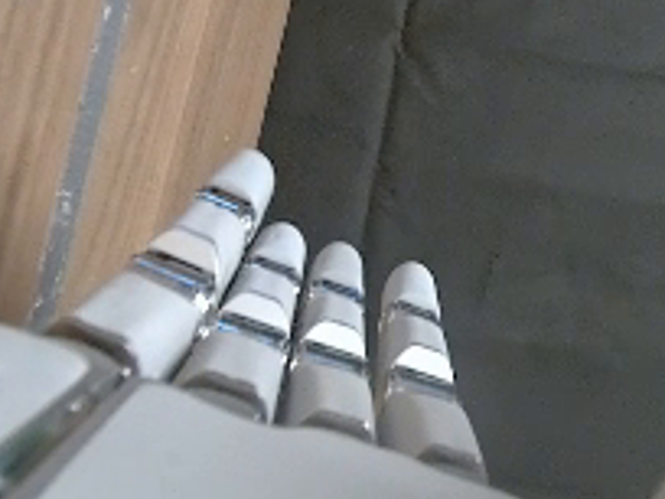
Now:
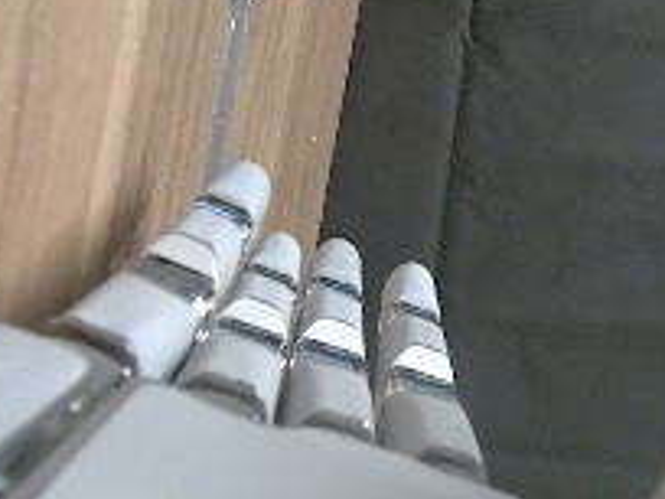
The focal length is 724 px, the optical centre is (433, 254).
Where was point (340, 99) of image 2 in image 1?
[263, 101]
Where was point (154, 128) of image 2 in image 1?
out of view
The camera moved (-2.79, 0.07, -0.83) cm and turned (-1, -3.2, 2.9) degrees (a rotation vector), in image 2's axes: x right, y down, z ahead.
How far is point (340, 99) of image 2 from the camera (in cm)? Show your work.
Match in image 1: (263, 101)
Lens distortion: small, but non-square pixels can throw off triangulation
Depth by eye ~ 49.8 cm
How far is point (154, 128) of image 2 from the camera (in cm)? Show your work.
Match in image 1: out of view, so can't triangulate
Depth by eye ~ 20.1 cm
